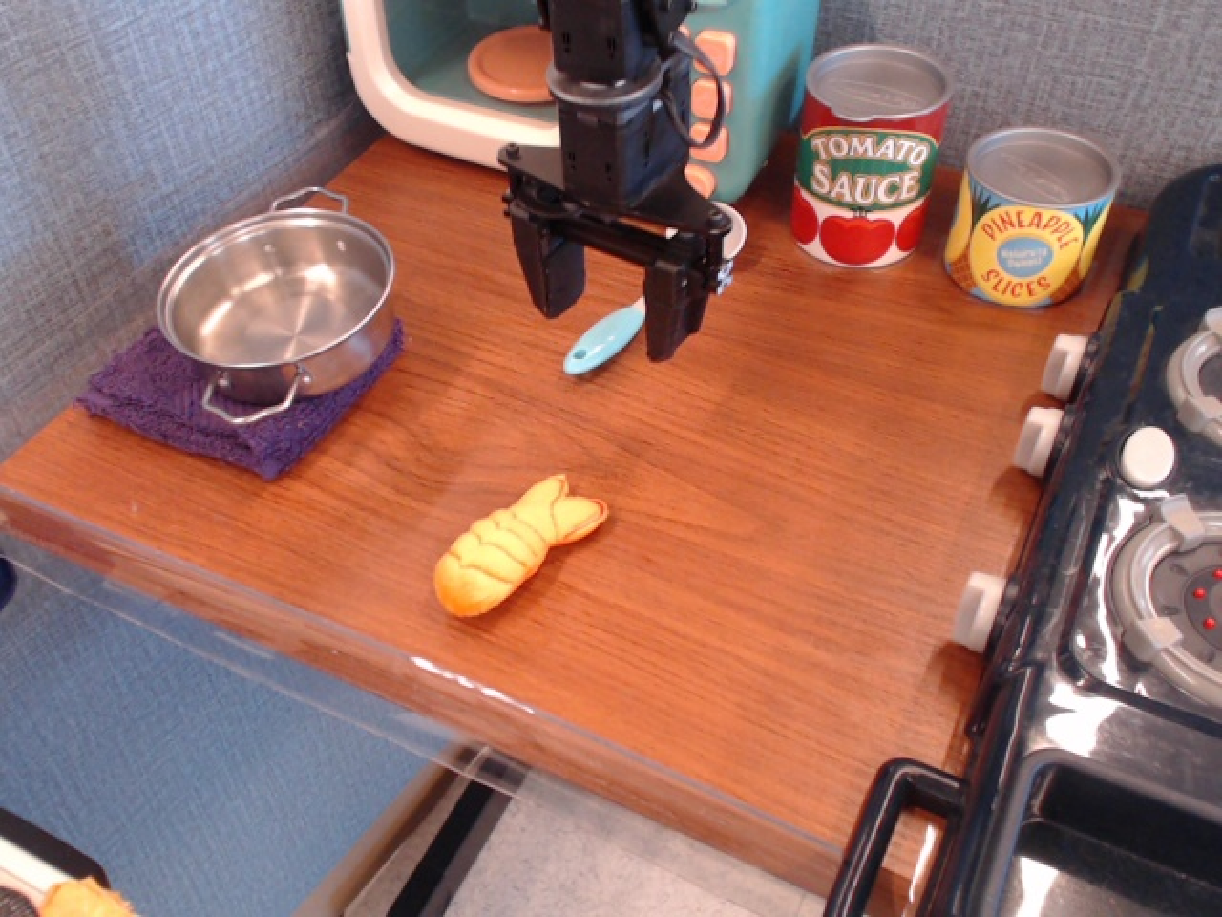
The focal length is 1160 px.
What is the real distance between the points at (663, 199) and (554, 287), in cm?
7.2
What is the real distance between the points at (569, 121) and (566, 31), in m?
0.03
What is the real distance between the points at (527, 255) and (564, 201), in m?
0.03
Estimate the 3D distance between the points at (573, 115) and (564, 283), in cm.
9.0
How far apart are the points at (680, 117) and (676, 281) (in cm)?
6.2
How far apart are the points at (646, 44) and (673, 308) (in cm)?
9.4
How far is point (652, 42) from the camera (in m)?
0.39
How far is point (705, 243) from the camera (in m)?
0.42
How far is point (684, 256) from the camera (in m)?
0.42
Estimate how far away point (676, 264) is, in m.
0.42
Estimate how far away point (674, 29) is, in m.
0.40
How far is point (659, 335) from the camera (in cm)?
44.9
